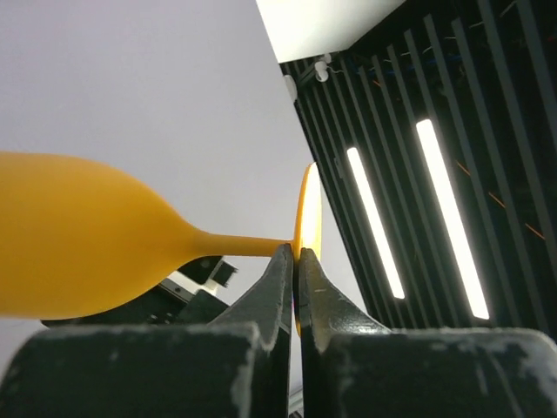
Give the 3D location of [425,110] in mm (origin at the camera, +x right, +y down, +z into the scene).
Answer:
(807, -542, 2012)

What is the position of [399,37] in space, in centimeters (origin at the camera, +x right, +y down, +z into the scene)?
(65.5, -92.6, 199.1)

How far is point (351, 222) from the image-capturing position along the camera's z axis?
287.4 cm

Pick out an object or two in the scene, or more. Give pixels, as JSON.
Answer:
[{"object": "yellow glass", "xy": [42, 236]}]

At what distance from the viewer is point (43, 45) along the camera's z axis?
0.76 m

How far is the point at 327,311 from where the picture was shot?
8.5 centimetres

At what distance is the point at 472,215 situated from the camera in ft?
6.12

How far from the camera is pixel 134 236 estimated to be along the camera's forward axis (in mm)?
165

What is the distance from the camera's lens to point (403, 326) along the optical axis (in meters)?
2.62

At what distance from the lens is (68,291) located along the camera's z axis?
0.16 m

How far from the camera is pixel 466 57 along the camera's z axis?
5.178ft

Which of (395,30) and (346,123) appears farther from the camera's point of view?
(346,123)

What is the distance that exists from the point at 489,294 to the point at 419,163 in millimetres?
799

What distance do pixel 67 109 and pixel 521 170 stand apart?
172.6cm

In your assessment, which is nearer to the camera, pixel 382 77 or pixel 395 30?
pixel 395 30

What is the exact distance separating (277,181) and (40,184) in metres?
0.76

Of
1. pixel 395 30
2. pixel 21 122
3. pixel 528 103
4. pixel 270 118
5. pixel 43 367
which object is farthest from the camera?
pixel 395 30

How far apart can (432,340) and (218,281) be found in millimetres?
369
